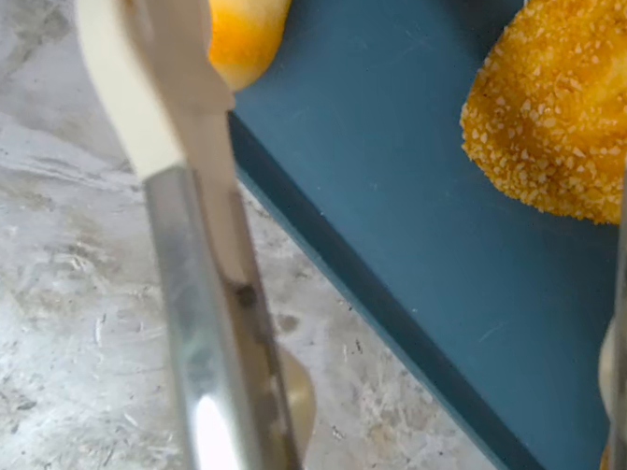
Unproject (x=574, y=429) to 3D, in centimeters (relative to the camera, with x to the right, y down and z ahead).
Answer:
(9.1, 6.3, 21.6)

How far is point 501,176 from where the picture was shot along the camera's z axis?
18.5 centimetres

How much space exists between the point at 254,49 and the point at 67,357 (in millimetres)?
103

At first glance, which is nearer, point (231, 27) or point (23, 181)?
point (231, 27)

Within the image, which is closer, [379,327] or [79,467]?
[379,327]

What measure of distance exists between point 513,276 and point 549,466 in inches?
2.51

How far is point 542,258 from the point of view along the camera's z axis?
0.207 metres

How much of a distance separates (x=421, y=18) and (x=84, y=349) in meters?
0.138

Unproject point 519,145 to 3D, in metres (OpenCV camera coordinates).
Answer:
(0.059, -0.024, 0.174)

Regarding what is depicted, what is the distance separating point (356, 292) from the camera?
20.3 centimetres

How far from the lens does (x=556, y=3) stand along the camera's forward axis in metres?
0.166

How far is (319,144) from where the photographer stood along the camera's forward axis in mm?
203

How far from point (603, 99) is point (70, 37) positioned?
0.513 ft

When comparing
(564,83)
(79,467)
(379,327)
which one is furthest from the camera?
(79,467)

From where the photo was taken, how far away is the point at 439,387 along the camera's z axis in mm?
205

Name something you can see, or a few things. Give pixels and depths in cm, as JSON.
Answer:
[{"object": "blue tray", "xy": [409, 146], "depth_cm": 20.2}]

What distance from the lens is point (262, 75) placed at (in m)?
0.199

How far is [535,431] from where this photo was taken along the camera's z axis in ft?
0.711
